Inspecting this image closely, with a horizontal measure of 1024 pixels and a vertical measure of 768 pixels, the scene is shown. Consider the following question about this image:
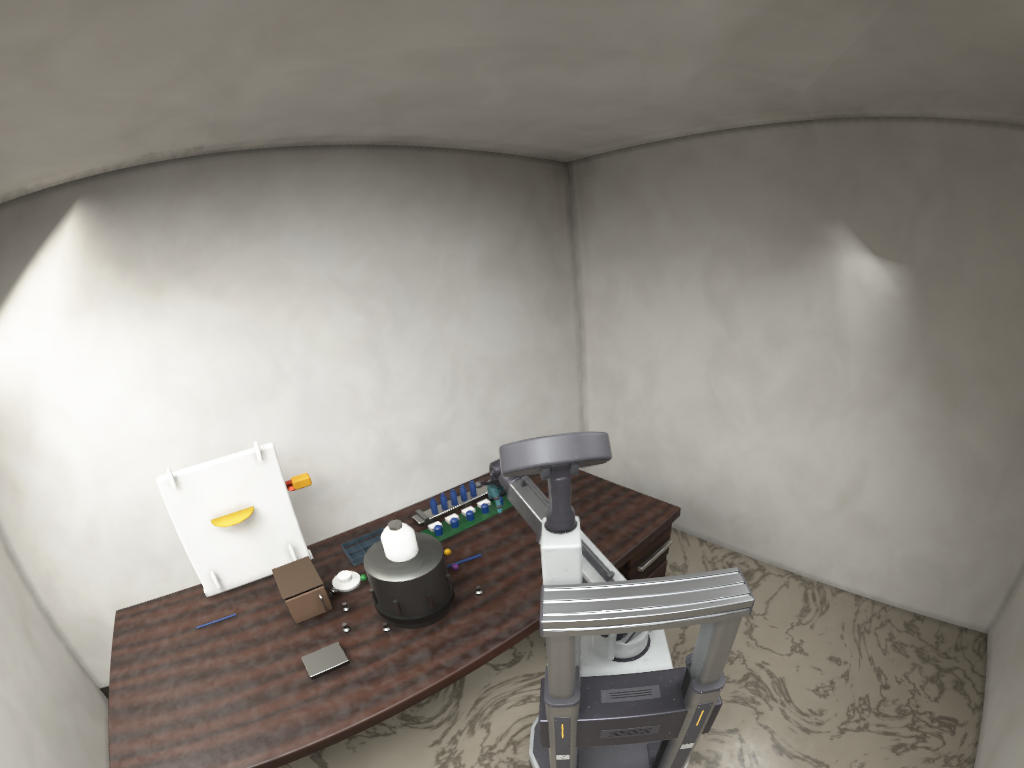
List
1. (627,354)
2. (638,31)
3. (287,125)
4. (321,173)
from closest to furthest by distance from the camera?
(638,31), (287,125), (321,173), (627,354)

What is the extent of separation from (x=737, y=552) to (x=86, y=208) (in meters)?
3.982

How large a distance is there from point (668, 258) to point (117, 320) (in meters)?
2.862

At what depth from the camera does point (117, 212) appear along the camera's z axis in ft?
3.860

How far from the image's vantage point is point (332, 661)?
106.5 centimetres

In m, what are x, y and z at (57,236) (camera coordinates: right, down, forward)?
(-1.905, -0.618, 1.000)

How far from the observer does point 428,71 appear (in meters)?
1.171

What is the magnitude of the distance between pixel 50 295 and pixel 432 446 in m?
2.164

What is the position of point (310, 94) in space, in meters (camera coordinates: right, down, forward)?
(-0.704, -1.012, 1.156)

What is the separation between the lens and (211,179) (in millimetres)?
1431

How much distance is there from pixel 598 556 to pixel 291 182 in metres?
1.986

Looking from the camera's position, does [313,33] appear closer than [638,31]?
Yes

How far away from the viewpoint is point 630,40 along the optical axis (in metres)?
1.003

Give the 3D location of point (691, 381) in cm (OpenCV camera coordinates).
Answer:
(108.7, -1.5, 245.9)

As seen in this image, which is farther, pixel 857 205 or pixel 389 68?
pixel 857 205

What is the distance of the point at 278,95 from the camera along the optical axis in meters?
1.090

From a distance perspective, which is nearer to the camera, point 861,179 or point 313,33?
point 313,33

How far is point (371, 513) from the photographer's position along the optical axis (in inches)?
87.97

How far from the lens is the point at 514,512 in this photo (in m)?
1.914

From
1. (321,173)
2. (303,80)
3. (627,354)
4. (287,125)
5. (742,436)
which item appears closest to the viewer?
(303,80)

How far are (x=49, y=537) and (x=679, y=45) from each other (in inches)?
127.11

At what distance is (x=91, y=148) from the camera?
851 millimetres

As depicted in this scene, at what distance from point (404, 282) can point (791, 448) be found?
228.7 centimetres
